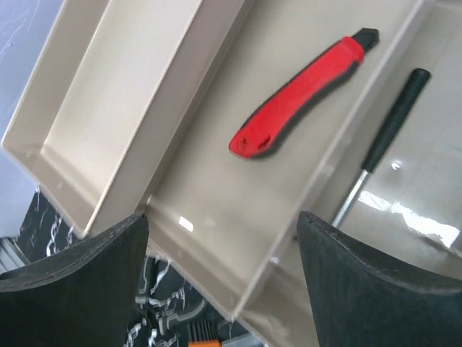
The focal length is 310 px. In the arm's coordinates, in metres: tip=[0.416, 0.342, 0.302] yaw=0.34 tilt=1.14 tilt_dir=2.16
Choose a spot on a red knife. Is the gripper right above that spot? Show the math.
Red knife: pixel (255, 142)
Spot straight below the gripper: (321, 229)
Error right in the picture ≈ -0.025 m
Error up in the picture ≈ 0.074 m
Picture right, in the arm's axes = (cos(yaw), sin(yaw)) = (cos(0.34), sin(0.34)) = (0.943, 0.333)
Picture up, in the arm's axes = (-sin(yaw), cos(yaw)) = (-0.333, 0.943)
Move = error right · picture right + error up · picture up = -0.025 · (0.943, 0.333) + 0.074 · (-0.333, 0.943) = (-0.048, 0.061) m
Goal = tip + move = (0.416, 0.342) + (-0.048, 0.061) = (0.368, 0.403) m
Distance to move = √((-0.048)² + 0.061²) = 0.078 m
Lined up (within 0.02 m)? 0.078 ≥ 0.02, so no
